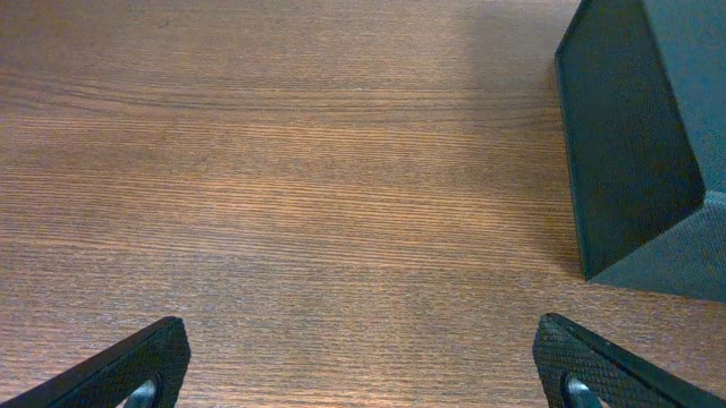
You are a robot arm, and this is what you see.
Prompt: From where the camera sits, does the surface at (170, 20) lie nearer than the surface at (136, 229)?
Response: no

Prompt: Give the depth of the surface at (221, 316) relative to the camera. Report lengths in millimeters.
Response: It's about 187 millimetres away.

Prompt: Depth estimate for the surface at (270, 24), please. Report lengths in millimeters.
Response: Roughly 306 millimetres.

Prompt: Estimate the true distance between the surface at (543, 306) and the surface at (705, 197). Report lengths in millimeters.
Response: 88 millimetres or so.

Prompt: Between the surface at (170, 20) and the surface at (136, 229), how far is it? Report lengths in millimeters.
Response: 199 millimetres or so.

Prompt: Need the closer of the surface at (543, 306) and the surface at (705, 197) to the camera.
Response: Should be the surface at (705, 197).

